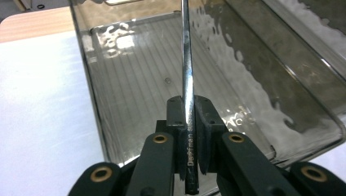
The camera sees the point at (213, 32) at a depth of 23 centimeters.
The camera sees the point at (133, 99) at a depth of 21 centimeters.
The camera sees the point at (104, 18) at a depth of 26 centimeters.
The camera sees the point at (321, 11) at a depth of 27 centimeters.
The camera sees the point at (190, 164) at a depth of 9 centimeters.
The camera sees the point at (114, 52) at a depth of 24 centimeters.
